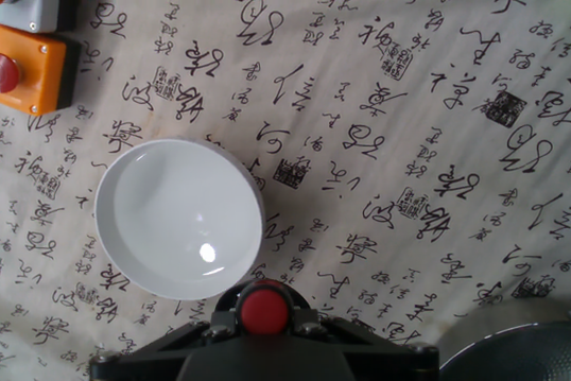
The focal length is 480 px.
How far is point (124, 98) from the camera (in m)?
0.554
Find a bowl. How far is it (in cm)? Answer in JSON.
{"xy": [182, 220], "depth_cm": 56.1}
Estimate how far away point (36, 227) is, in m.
0.626
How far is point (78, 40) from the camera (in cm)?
54.0
